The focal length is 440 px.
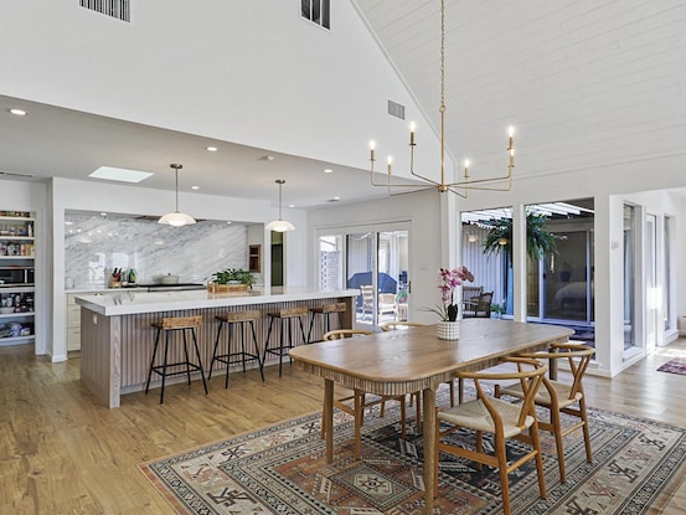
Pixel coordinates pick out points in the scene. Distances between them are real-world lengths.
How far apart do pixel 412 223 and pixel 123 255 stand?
191 inches

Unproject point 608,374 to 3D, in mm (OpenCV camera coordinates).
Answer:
(3082, 1353, 5036)

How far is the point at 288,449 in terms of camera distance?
10.3 feet

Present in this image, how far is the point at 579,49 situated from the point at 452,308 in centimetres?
315

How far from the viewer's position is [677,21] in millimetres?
3800

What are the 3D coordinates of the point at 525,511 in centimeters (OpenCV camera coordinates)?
(98, 137, 234)

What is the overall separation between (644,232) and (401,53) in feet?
13.5

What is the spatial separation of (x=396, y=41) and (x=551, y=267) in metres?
3.57

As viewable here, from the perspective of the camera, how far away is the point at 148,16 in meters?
3.65

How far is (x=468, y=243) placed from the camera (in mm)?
6662

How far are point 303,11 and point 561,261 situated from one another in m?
4.45

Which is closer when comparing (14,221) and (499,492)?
(499,492)

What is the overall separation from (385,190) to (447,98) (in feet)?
5.72

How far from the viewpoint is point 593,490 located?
2.56 meters

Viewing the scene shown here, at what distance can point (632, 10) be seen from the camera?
3.91 meters

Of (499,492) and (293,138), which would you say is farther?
(293,138)

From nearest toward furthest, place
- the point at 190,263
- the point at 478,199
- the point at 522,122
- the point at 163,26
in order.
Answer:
the point at 163,26 < the point at 522,122 < the point at 478,199 < the point at 190,263

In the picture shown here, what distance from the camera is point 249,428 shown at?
11.7 feet

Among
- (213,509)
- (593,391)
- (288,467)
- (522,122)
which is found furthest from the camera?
(522,122)

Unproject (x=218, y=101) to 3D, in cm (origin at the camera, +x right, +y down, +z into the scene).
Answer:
(-114, -144, 407)

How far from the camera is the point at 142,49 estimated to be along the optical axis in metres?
3.62

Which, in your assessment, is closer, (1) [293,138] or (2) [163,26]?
(2) [163,26]

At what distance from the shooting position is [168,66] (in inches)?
148
